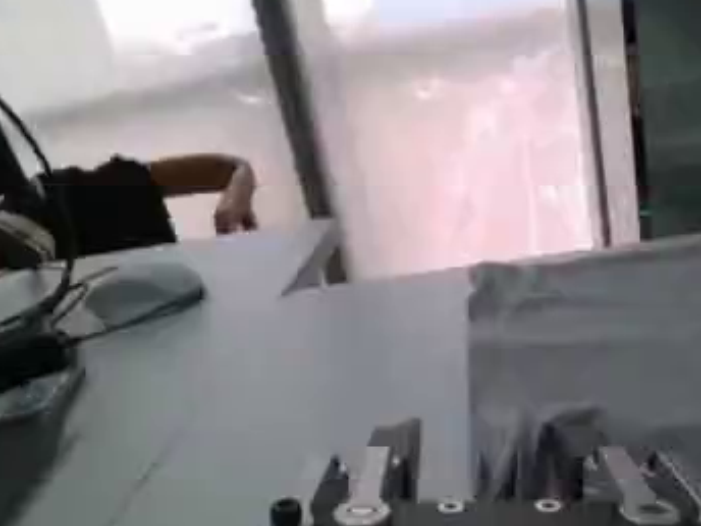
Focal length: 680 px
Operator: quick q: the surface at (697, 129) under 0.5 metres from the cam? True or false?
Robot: false
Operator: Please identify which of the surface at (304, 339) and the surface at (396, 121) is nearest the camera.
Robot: the surface at (304, 339)
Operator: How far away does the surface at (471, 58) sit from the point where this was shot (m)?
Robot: 1.51 metres
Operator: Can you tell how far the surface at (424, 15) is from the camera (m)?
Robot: 1.50 metres
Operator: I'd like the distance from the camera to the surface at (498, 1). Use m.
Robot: 1.44 metres
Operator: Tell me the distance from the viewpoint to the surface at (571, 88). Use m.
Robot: 1.46 metres
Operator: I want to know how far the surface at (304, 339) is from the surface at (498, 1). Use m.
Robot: 1.21 metres
